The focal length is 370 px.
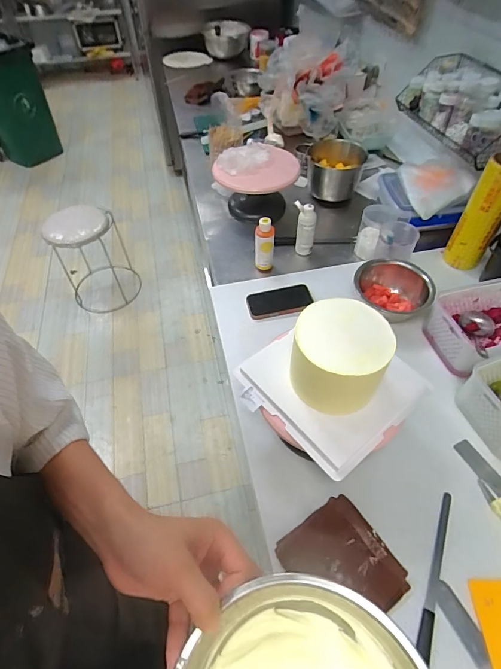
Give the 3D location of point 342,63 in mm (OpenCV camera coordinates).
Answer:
(301, -888, 1230)

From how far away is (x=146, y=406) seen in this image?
1.599 meters

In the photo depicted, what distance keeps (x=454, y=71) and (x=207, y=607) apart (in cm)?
125.5

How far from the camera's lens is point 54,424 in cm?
36.7

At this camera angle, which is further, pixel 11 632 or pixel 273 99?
pixel 273 99

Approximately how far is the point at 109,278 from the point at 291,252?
1.215 metres

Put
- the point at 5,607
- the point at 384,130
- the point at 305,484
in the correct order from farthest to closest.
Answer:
the point at 384,130, the point at 305,484, the point at 5,607

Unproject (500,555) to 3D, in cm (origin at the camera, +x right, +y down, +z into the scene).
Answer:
(37.4, 33.0, 56.2)

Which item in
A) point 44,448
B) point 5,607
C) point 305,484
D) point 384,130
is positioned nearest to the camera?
point 5,607

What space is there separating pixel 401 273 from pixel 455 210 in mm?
273

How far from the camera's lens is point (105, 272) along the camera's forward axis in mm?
1895

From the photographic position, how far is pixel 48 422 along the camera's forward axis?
363mm

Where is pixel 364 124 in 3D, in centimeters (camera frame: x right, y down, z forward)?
(38.4, -70.8, 126.3)

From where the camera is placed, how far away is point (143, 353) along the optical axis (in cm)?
174.2

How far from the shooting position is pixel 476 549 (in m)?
0.571

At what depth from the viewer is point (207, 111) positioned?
4.713 feet

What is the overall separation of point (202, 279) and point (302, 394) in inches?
56.99

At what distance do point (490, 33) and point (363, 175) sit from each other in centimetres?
44.2

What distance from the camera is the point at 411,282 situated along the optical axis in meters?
0.834

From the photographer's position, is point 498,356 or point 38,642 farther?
point 498,356

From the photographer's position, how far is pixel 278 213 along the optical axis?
105.2 centimetres

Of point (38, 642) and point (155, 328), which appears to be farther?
point (155, 328)

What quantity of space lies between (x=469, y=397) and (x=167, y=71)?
2039 millimetres
